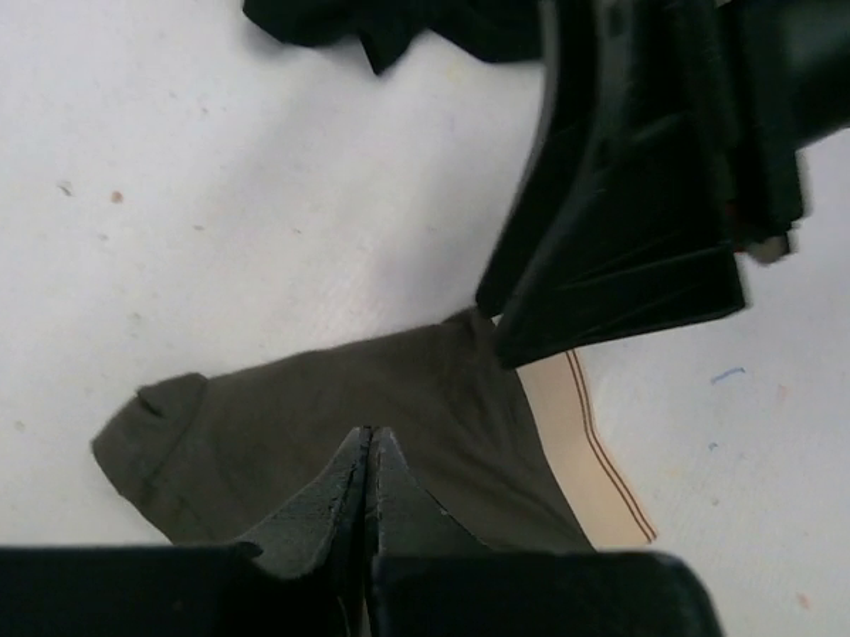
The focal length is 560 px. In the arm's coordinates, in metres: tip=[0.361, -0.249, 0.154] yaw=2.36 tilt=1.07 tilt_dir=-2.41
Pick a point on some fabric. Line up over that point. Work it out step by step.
Fabric: at (498, 31)
Where the gripper would land: (356, 453)
Error right in the image: about 0.083 m
Error up in the image: about 0.254 m
Image right, in the arm's axes = (cos(yaw), sin(yaw)) = (cos(2.36), sin(2.36)) = (-0.710, 0.704)
Image up, in the arm's axes = (-sin(yaw), cos(yaw)) = (-0.704, -0.710)
Move = error right * image right + error up * image up = 0.083 * (-0.710, 0.704) + 0.254 * (-0.704, -0.710) = (-0.238, -0.122) m
Goal = tip + move = (0.361, -0.249) + (-0.238, -0.122) = (0.123, -0.371) m
Length of the move = sqrt((-0.238)^2 + (-0.122)^2) = 0.267 m
Lined up to begin with (within 0.02 m)? 0.267 >= 0.02, so no
